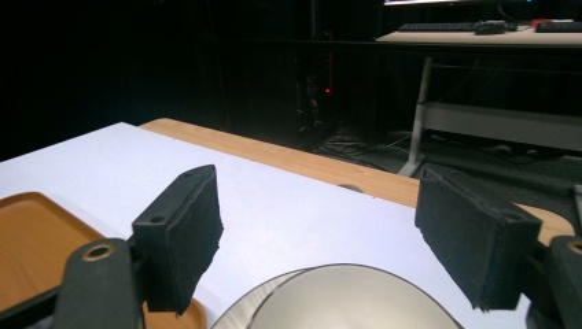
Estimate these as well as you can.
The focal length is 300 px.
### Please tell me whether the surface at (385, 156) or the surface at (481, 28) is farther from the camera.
surface at (385, 156)

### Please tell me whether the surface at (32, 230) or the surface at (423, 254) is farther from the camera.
surface at (32, 230)

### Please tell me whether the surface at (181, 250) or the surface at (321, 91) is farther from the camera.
surface at (321, 91)

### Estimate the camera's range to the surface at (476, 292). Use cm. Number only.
7.2

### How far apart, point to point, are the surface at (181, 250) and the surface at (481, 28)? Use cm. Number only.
135.4

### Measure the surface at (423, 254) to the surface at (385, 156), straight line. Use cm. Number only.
153.3

